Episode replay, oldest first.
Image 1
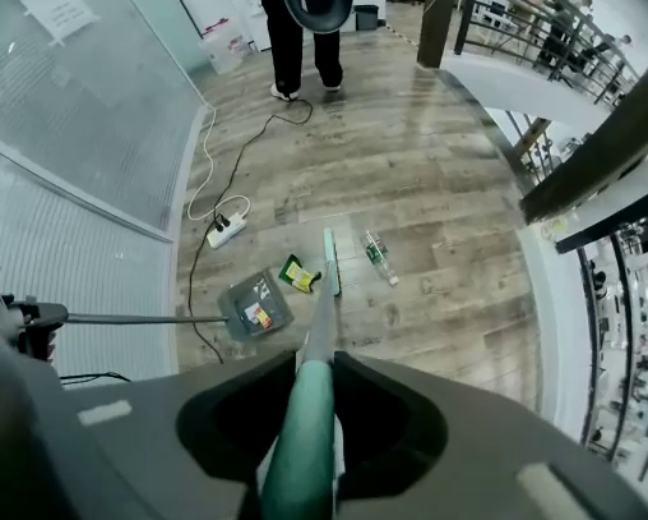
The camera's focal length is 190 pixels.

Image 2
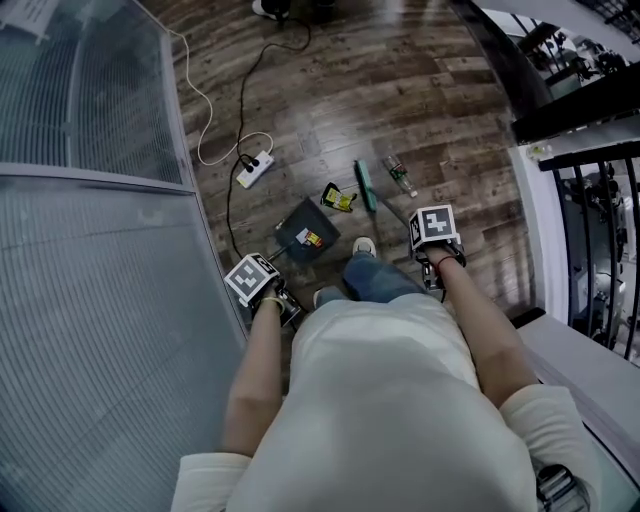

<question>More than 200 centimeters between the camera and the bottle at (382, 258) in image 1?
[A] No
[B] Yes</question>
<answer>[A] No</answer>
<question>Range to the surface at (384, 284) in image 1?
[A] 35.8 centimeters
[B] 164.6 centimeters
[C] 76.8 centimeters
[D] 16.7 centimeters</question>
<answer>[C] 76.8 centimeters</answer>
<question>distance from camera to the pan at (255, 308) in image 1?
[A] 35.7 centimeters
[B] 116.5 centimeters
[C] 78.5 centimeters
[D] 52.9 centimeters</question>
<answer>[C] 78.5 centimeters</answer>
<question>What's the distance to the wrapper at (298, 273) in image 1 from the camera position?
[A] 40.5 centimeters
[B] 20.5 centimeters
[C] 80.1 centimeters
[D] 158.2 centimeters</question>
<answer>[C] 80.1 centimeters</answer>
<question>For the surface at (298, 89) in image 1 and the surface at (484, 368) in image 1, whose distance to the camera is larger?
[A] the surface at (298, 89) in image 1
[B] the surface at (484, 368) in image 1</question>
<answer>[A] the surface at (298, 89) in image 1</answer>
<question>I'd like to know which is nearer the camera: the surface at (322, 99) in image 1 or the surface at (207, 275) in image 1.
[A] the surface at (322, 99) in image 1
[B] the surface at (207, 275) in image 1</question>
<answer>[B] the surface at (207, 275) in image 1</answer>
